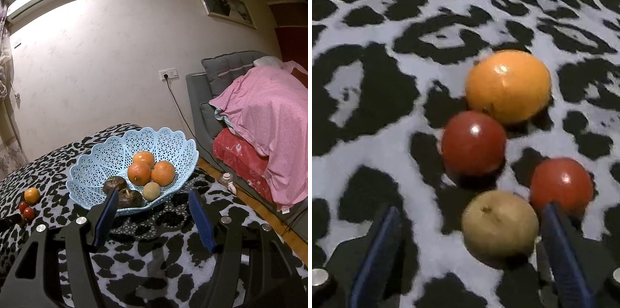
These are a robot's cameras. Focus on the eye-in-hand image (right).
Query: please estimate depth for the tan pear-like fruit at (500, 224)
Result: The tan pear-like fruit at (500, 224) lies at roughly 122 mm from the camera.
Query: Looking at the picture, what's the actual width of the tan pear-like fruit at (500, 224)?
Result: The real-world width of the tan pear-like fruit at (500, 224) is close to 29 mm.
